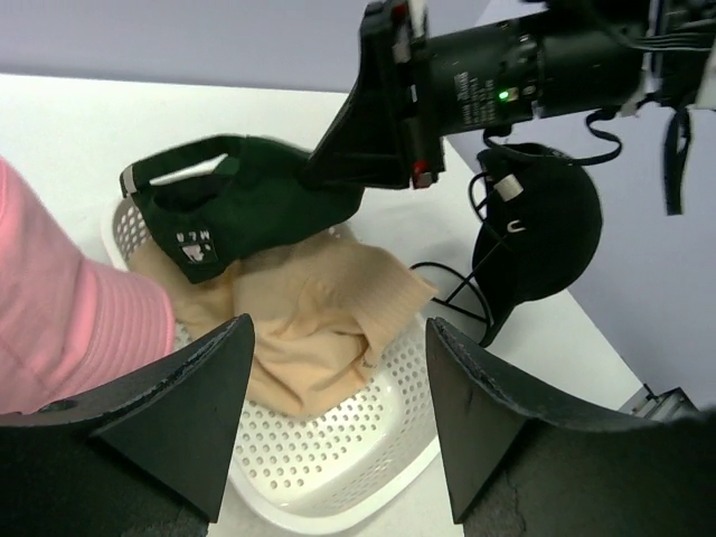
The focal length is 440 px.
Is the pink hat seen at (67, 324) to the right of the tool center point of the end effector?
no
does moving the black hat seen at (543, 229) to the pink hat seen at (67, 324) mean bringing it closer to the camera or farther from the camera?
closer
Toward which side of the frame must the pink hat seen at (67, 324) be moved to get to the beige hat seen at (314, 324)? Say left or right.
right
